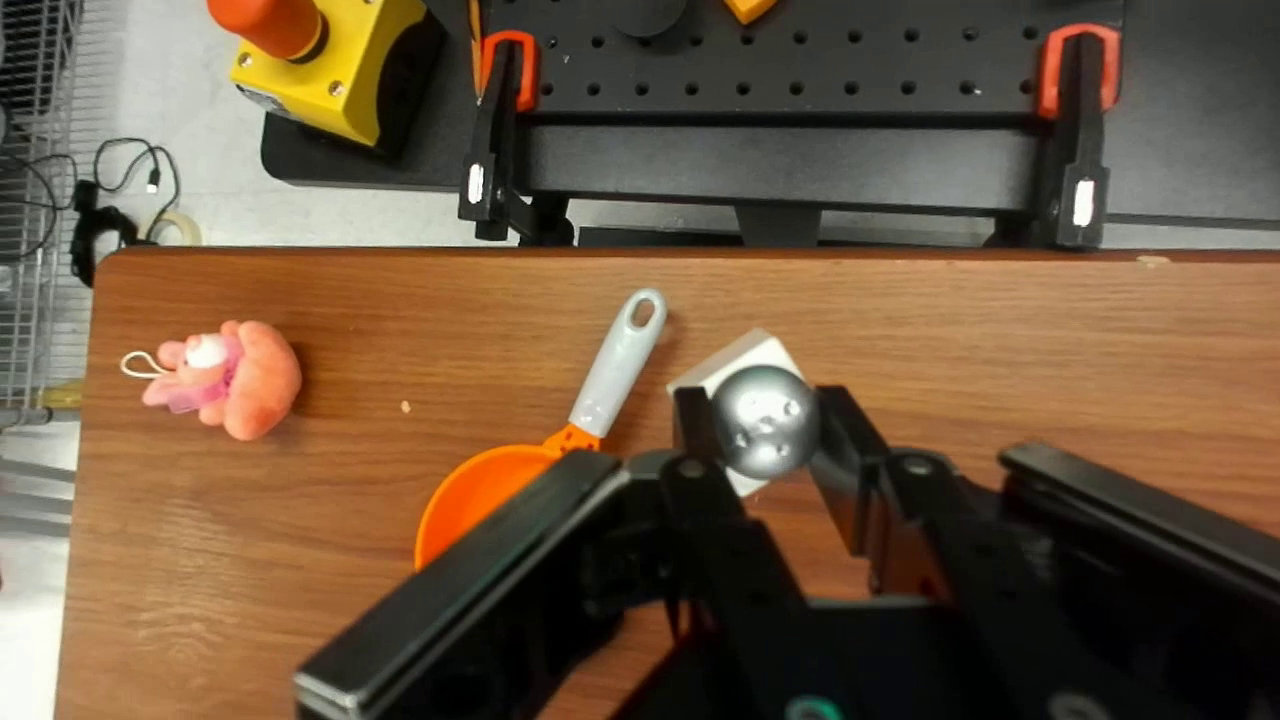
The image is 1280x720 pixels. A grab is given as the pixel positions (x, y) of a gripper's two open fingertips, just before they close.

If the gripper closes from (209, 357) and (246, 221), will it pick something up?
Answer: No

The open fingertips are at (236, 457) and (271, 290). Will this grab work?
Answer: Yes

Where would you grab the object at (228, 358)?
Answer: [[218, 440], [250, 302]]

